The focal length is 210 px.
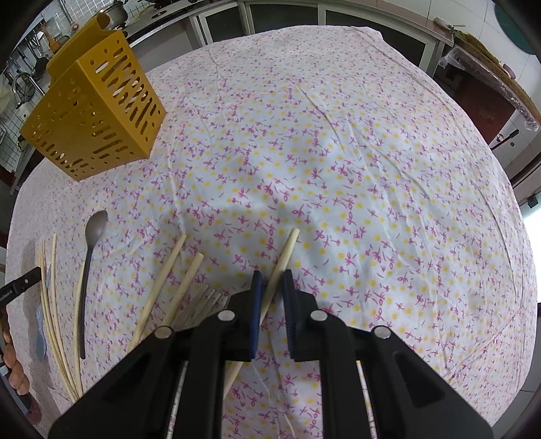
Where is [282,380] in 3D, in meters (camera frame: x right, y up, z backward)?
(0.007, -0.100, -0.103)

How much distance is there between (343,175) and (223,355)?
13.6 centimetres

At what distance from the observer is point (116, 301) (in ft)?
0.43

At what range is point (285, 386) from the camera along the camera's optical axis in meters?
0.10

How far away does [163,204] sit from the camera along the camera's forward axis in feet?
0.51

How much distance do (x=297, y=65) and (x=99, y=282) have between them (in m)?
0.32

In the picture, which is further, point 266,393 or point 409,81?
point 409,81

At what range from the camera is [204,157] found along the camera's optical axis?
16.6 centimetres

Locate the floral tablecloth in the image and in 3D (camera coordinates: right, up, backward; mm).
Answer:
(338, 169), at (50, 39, -146)

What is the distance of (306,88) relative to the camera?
0.600 ft

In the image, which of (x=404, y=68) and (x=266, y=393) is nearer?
(x=266, y=393)

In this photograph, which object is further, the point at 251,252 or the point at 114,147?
the point at 114,147

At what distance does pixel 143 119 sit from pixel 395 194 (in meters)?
0.24

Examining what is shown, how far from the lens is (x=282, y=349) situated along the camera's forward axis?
0.11 metres

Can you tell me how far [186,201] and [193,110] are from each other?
11.5cm

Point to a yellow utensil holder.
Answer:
[95, 115]

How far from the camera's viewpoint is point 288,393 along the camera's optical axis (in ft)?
0.33

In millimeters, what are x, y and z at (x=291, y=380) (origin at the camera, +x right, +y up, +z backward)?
(13, -100, -103)

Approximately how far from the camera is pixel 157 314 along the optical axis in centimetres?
12.6
